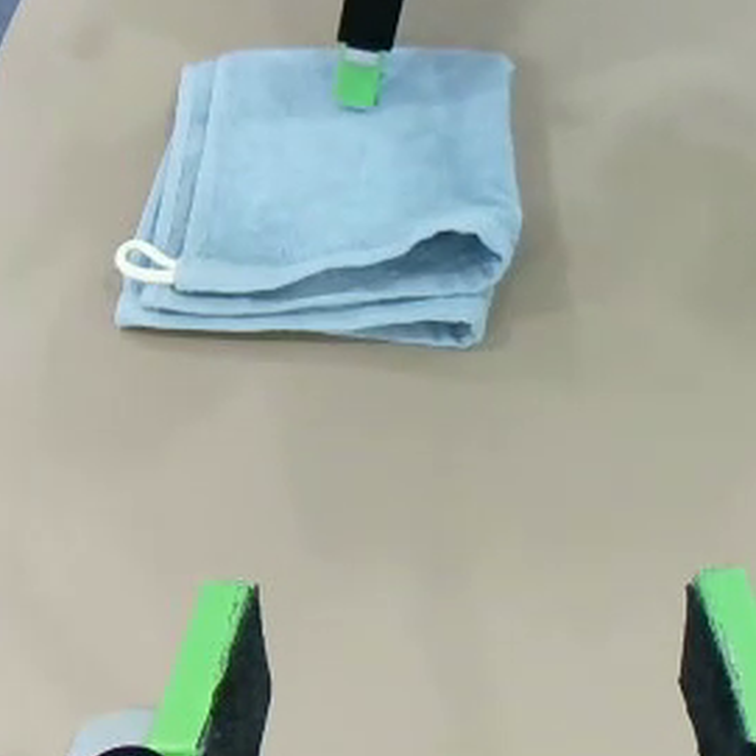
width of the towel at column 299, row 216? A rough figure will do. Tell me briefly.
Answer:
That'd be about 187 mm.
